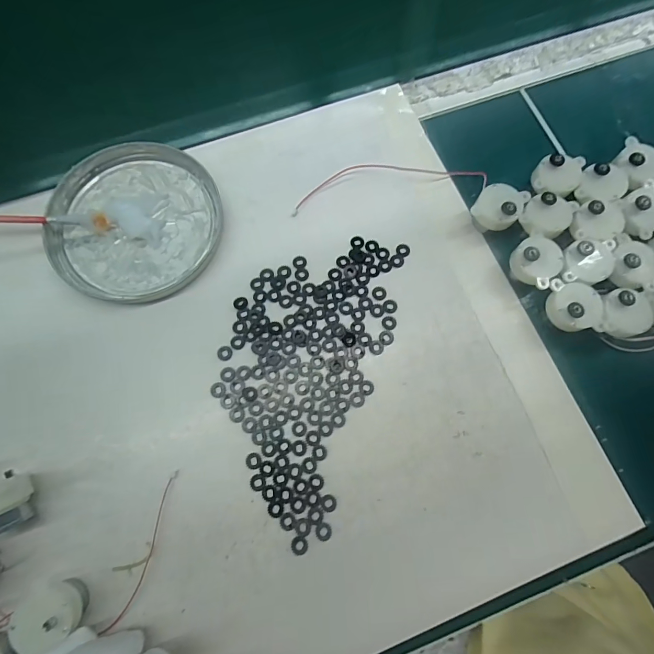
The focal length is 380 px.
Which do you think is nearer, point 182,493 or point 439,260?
point 182,493

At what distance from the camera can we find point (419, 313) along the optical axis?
0.913ft

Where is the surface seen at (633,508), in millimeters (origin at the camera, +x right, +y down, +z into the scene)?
(198, 117, 243)

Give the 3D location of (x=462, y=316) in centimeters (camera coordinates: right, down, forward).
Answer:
(10.0, -0.8, 27.8)

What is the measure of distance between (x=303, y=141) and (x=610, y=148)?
244mm

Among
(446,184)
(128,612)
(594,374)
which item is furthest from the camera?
(446,184)

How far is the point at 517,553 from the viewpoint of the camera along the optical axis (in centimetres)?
23.3

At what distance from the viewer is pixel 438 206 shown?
29.9cm

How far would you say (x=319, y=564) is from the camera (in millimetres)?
232

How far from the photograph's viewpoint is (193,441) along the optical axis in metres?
0.25

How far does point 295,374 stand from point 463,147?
239 millimetres

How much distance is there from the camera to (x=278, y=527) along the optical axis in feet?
0.78

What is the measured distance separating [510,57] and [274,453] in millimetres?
395

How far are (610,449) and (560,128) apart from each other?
26.0 centimetres

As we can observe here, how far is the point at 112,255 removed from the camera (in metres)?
0.29

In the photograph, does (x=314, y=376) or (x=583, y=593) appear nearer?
(x=314, y=376)

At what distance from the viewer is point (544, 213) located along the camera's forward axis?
273mm

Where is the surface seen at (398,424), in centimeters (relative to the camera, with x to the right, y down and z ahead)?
(4.8, 6.6, 25.6)

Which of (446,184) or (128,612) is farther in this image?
(446,184)

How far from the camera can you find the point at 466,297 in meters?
0.28

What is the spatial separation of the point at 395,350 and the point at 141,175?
249 millimetres

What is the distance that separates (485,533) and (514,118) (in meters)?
0.33

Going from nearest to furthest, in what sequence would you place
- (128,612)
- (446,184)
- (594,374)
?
1. (128,612)
2. (594,374)
3. (446,184)
